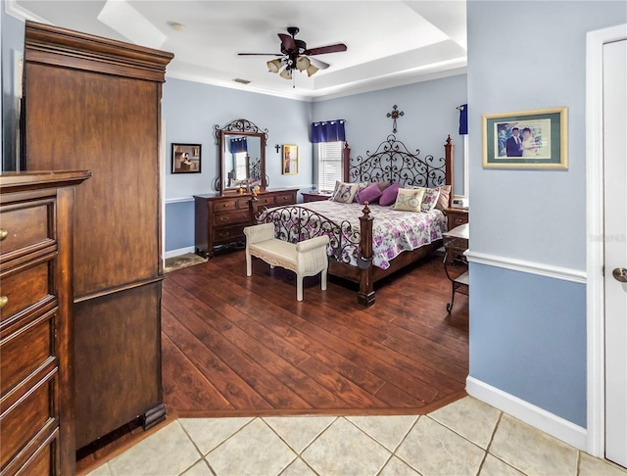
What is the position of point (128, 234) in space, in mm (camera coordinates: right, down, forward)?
(-904, -17, 1734)

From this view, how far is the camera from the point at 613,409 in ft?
5.58

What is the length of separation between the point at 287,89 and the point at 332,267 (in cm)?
405

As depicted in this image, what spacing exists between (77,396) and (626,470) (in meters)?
2.60

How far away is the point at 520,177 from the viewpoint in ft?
6.18

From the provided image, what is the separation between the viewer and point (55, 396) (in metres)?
1.31

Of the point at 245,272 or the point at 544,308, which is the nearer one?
the point at 544,308

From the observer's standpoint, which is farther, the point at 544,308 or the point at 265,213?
the point at 265,213

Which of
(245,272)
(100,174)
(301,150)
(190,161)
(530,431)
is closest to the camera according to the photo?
(100,174)

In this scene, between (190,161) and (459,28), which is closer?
(459,28)

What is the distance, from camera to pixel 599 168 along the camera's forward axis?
5.36 ft

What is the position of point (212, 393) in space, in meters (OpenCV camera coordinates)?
(-0.65, 1.00, 2.28)

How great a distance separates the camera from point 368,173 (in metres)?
6.70

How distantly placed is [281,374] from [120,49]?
83.2 inches

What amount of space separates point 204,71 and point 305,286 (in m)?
3.64

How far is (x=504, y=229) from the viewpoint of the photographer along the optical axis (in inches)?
77.9

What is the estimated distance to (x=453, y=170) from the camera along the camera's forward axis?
5.45 meters

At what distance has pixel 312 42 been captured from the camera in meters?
4.46

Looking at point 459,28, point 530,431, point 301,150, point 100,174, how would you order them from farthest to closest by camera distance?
point 301,150, point 459,28, point 530,431, point 100,174

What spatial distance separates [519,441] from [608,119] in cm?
164

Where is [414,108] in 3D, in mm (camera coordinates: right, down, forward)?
(1675, -2145, 5855)

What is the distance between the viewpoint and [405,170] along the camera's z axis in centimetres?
614

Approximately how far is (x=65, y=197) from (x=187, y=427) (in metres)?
1.41
